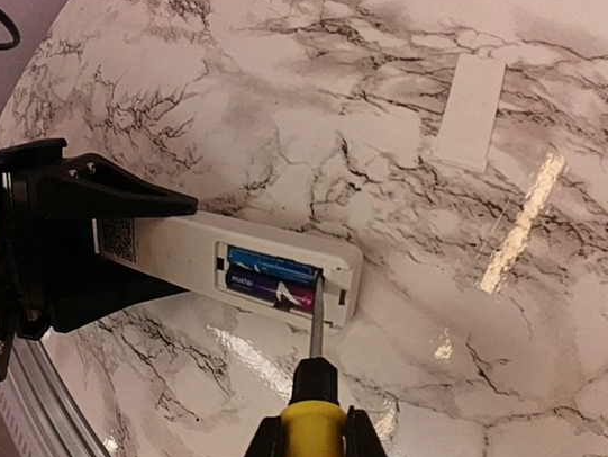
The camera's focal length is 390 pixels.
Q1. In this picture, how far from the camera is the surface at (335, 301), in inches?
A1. 6.0 inches

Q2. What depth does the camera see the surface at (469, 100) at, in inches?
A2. 6.5 inches

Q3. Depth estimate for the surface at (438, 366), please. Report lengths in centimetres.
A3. 14.8 centimetres

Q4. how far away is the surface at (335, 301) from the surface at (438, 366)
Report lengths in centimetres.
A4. 5.2 centimetres

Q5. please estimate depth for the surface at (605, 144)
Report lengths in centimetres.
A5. 13.5 centimetres

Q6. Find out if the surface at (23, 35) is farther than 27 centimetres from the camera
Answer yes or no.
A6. yes

